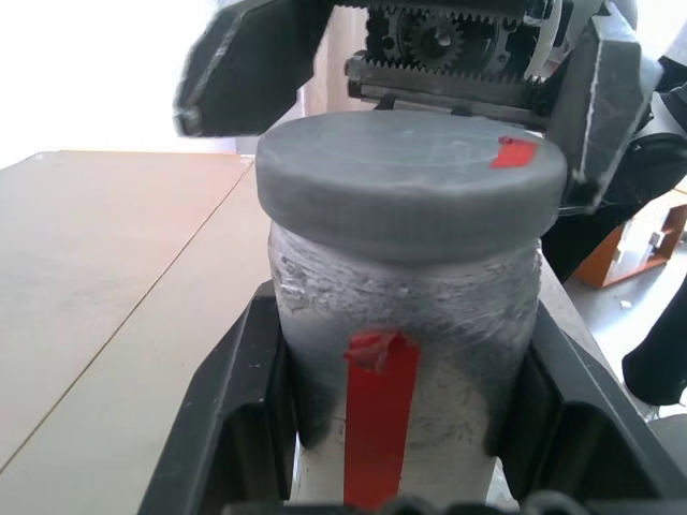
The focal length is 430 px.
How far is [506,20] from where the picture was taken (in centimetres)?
10.8

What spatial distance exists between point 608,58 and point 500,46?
0.050 m

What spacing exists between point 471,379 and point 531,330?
0.58 inches

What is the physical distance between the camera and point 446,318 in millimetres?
57

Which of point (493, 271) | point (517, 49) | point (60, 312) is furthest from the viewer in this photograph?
point (60, 312)

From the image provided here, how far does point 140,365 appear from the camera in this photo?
1.004 ft

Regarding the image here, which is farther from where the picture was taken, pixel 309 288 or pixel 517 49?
pixel 517 49

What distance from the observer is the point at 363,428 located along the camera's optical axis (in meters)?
0.065

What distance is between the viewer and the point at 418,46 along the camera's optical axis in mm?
115

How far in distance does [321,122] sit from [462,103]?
0.064 m

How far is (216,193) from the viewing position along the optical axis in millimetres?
575

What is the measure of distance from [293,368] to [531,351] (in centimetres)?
3.9

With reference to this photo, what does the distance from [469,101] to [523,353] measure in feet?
0.257

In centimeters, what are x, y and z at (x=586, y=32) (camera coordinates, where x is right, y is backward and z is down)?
(4.7, -8.1, -4.4)

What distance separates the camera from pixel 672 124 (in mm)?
272

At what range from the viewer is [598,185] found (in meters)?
0.062

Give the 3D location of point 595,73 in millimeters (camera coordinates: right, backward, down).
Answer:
(40, -67, -30)

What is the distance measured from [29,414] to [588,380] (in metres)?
0.326

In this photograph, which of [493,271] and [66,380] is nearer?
[493,271]

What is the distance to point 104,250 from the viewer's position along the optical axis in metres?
0.441

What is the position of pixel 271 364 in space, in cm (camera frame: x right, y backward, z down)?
(-1.1, -6.4, 1.6)

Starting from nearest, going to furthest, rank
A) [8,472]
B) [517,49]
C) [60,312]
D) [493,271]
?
[493,271]
[517,49]
[8,472]
[60,312]

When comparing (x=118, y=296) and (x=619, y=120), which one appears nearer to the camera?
(x=619, y=120)
